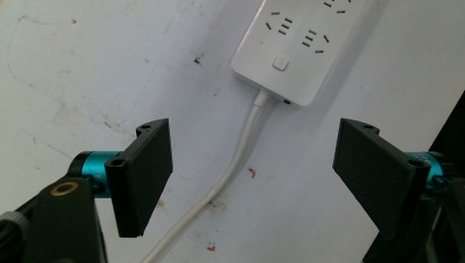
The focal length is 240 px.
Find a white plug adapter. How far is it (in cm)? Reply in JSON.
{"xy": [299, 30], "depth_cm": 22.2}
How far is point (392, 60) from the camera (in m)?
0.242
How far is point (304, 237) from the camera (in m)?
0.251
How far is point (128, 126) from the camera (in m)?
0.268
